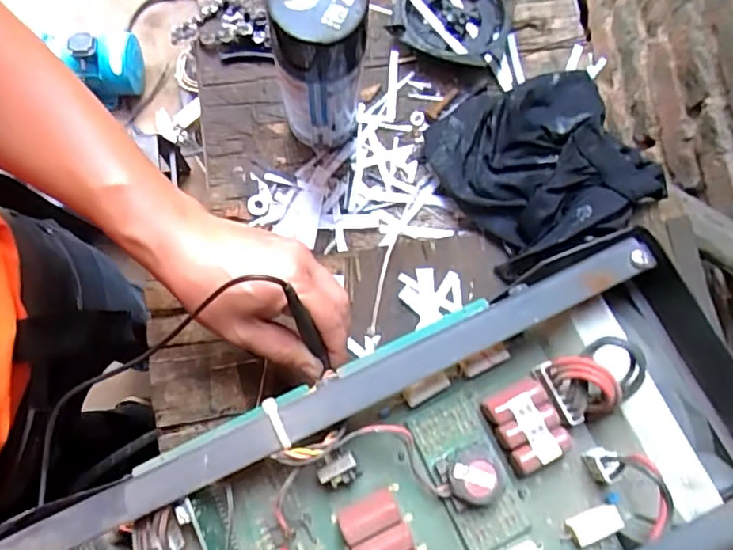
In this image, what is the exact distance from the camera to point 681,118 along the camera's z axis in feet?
2.30

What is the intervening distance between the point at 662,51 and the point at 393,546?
0.71 metres

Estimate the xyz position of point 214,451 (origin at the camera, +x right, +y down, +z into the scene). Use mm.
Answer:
(-63, 73, 235)

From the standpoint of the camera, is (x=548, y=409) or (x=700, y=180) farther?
(x=700, y=180)

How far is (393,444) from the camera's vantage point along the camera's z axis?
10.54 inches

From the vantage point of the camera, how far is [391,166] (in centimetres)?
49.5

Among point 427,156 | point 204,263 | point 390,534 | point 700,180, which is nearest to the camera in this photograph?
point 390,534

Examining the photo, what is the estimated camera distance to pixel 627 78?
0.81 meters

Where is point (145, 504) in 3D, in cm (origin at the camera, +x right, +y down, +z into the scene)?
(-9.0, 9.3, 23.0)

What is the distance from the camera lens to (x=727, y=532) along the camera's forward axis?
0.757 ft

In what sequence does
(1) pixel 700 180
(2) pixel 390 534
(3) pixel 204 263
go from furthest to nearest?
1. (1) pixel 700 180
2. (3) pixel 204 263
3. (2) pixel 390 534

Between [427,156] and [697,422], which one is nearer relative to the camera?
[697,422]

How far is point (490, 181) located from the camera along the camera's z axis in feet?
1.51

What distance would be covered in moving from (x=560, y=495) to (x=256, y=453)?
14.1 centimetres

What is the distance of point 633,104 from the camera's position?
2.618 feet

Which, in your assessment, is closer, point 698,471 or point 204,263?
point 698,471

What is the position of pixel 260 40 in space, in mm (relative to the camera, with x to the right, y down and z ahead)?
(-95, -209, 493)

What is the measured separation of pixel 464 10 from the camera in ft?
1.65

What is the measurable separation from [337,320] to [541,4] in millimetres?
361

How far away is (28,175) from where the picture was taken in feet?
1.04

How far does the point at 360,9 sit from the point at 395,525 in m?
0.26

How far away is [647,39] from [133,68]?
3.691 ft
